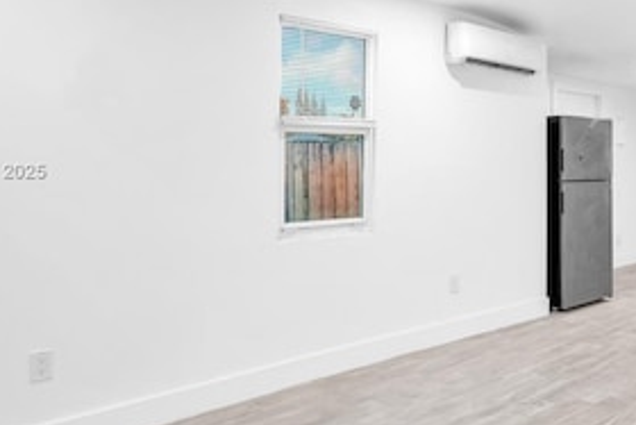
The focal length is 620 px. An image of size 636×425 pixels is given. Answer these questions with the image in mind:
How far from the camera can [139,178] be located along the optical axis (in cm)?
308

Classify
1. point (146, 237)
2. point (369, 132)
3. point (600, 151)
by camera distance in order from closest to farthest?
point (146, 237) < point (369, 132) < point (600, 151)

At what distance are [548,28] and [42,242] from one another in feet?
11.5

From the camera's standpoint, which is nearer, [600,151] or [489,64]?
[489,64]

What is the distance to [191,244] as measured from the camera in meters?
3.23

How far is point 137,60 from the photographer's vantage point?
3050mm

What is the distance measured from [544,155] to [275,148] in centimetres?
233

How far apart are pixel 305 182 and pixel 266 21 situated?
0.89m

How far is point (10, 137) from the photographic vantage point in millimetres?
2827

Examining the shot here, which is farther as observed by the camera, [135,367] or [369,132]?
[369,132]

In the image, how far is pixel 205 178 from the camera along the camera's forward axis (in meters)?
3.25

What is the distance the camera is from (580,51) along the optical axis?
16.6ft

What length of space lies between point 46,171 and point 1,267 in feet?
1.32

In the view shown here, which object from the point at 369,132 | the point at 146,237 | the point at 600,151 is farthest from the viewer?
the point at 600,151

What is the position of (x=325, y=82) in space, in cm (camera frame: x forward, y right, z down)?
(364, 7, -76)

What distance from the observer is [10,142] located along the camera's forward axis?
2828mm

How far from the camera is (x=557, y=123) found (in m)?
4.74

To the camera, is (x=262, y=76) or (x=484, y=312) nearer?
(x=262, y=76)

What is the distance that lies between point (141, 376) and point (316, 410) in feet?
2.63

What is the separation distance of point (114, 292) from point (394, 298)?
1607 mm

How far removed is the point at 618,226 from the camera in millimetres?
6905

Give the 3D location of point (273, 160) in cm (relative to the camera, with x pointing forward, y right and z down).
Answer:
(344, -20, -29)

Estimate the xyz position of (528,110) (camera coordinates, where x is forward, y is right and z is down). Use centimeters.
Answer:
(451, 162, -79)
